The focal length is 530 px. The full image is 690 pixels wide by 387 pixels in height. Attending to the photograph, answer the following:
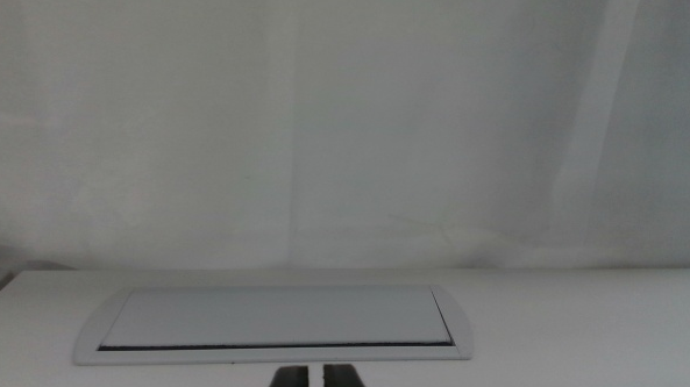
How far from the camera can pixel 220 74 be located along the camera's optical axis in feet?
1.675

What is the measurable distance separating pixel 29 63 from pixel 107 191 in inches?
5.57

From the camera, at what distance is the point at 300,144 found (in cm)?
54.2

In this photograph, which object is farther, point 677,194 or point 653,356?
point 677,194

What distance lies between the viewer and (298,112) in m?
0.529

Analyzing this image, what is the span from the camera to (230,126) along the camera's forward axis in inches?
20.91

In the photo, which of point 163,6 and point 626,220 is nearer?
point 163,6

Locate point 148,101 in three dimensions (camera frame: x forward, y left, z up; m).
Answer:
(0.519, 0.193, 0.090)

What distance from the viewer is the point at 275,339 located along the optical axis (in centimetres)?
46.1

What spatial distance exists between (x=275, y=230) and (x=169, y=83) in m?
0.188

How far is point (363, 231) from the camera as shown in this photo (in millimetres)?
587

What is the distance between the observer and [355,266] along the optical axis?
0.604 m

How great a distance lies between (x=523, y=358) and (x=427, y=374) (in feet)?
0.290

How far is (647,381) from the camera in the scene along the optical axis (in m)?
0.425

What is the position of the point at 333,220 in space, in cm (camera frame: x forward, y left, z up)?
(57.9, 1.3, -3.0)

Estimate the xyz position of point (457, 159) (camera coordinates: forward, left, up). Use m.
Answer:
(0.561, -0.120, 0.036)

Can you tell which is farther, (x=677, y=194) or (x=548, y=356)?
(x=677, y=194)

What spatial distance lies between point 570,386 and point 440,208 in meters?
0.226

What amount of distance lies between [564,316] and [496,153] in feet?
0.581

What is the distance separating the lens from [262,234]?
58.1cm

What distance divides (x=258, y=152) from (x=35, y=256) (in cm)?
28.0
